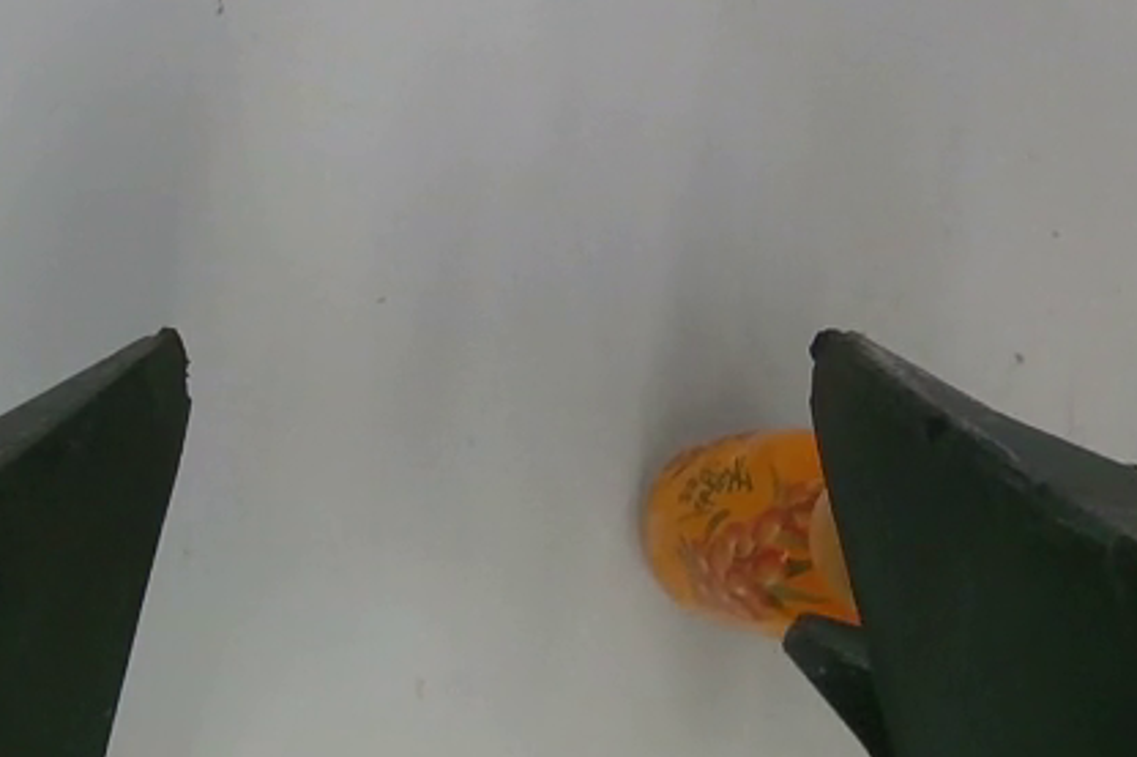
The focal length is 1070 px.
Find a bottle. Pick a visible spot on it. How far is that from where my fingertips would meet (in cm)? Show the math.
Where the fingertips would meet: at (496, 351), depth ≈ 14.9 cm
Bottle: at (733, 545), depth ≈ 30.5 cm
Ahead = object depth − fingertip depth = 30.5 − 14.9 = 15.6 cm
Right of the fingertips ≈ 6.6 cm
Down from the fingertips ≈ 7.4 cm
Distance = √(ahead² + right² + down²) = √(15.6² + 6.6² + 7.4²) = 18.5 cm
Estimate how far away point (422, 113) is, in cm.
38.4
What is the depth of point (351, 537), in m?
0.344
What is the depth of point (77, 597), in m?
0.110
